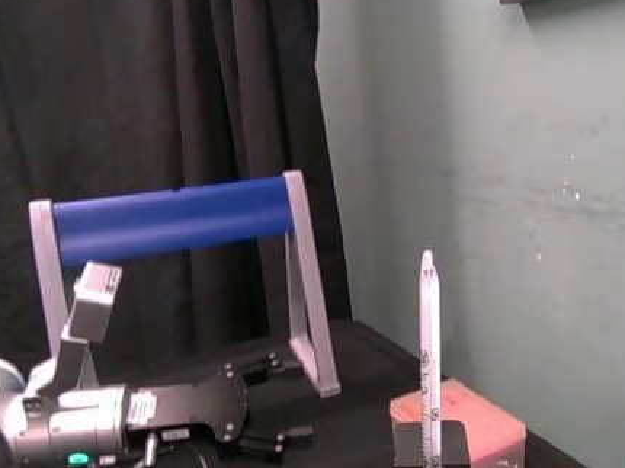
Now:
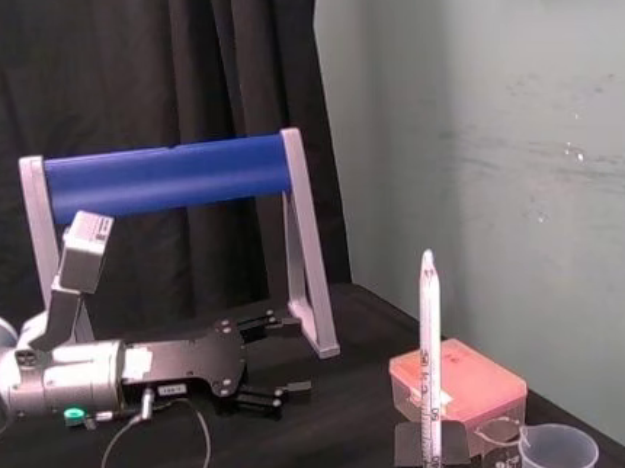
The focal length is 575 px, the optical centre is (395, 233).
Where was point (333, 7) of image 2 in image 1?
[334, 46]
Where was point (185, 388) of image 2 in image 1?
[188, 433]
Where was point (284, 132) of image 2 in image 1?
[286, 175]
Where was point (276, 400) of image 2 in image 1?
[278, 445]
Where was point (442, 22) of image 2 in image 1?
[441, 63]
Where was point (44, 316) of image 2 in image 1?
[52, 363]
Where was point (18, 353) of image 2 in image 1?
[25, 400]
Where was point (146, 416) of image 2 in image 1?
[149, 462]
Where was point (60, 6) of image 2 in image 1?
[69, 47]
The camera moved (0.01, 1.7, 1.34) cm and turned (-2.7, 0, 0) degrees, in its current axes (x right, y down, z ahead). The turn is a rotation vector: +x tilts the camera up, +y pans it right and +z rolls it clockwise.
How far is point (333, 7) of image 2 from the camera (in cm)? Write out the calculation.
Same point in image 1: (334, 46)
Lens distortion: small
Corrected for the turn = (334, 46) rotated by (2.7, 0, 0) degrees = (333, 16)
Disparity in y = 16 - 7 = 9 px, too small to triangulate
Depth ~ 141.9 cm
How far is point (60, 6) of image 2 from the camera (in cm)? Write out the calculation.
Same point in image 1: (69, 47)
Lens distortion: small
Corrected for the turn = (69, 47) rotated by (2.7, 0, 0) degrees = (64, 17)
Disparity in y = 17 - 6 = 11 px
Pixels from centre = 17 - 233 = -216 px
Depth = (focal length * move down - pixels from centre * move ahead) / disparity = (575 * 1.7 - (-216) * 1.34) / 11 = (977.5 - (-289.44)) / 11 = 1266.94 / 11 = 115.2 cm
